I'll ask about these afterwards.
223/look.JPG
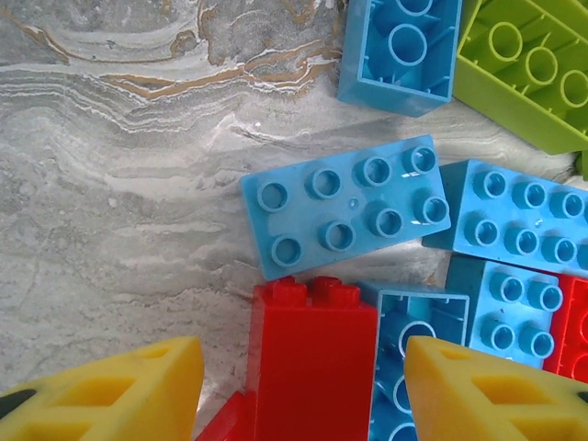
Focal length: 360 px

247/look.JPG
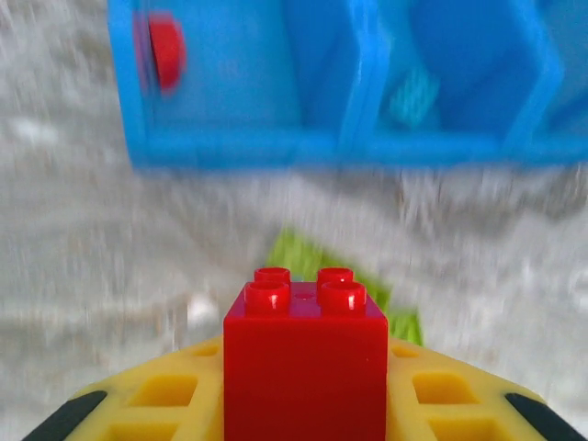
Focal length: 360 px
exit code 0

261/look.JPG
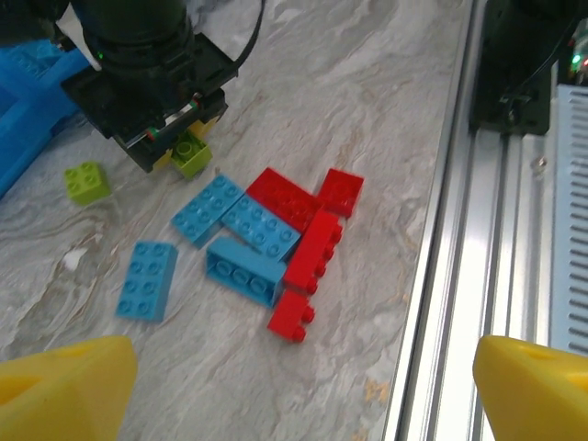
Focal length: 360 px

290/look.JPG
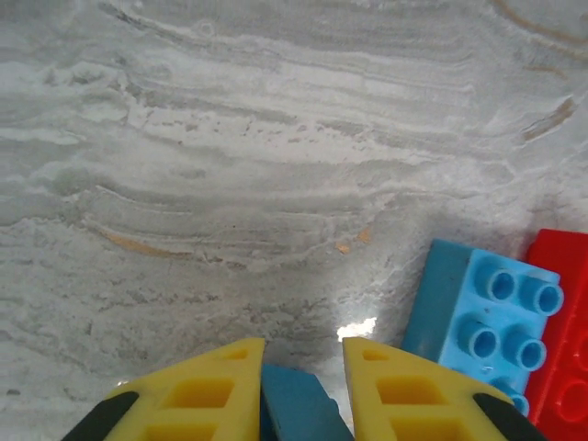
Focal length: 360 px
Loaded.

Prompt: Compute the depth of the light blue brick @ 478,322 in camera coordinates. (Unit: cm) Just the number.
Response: 9.8

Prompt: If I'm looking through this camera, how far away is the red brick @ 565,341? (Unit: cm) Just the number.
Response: 10.5

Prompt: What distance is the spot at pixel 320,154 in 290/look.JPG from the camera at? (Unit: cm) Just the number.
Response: 10.4

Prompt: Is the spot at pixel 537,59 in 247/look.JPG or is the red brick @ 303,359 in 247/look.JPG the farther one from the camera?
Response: spot at pixel 537,59 in 247/look.JPG

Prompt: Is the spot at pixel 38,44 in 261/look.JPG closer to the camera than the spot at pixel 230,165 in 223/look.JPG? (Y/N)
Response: N

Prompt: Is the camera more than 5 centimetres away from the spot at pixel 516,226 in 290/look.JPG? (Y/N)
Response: Y

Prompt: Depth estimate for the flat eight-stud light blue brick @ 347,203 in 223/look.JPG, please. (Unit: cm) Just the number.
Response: 11.0

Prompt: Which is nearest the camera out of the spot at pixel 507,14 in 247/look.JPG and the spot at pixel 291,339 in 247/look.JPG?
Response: spot at pixel 291,339 in 247/look.JPG

